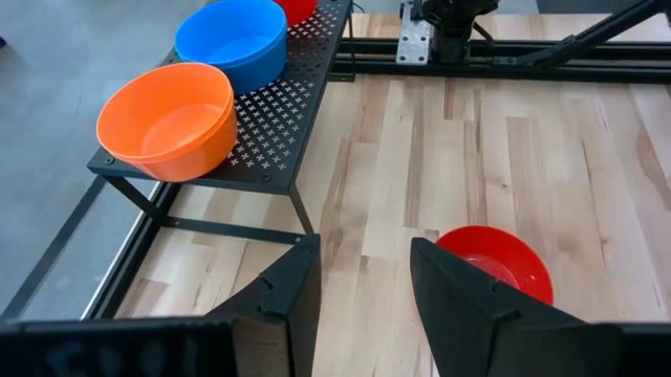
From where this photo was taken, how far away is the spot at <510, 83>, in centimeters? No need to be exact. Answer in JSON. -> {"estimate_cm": 52}
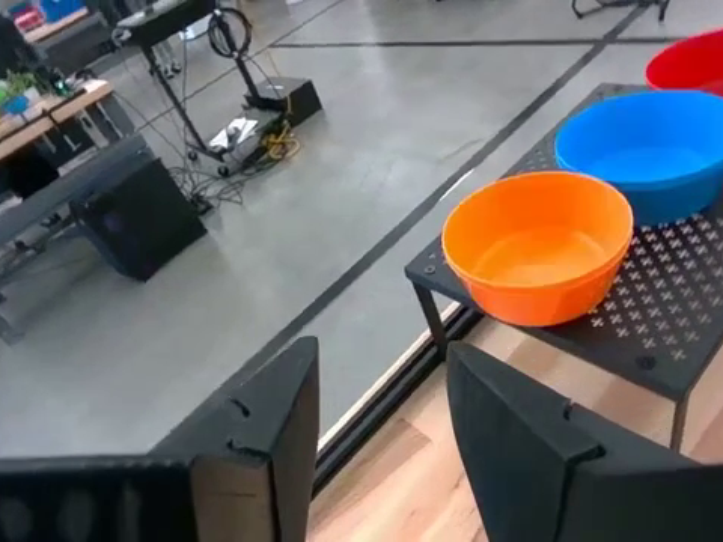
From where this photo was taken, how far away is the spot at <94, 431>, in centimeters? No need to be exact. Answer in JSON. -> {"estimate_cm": 181}
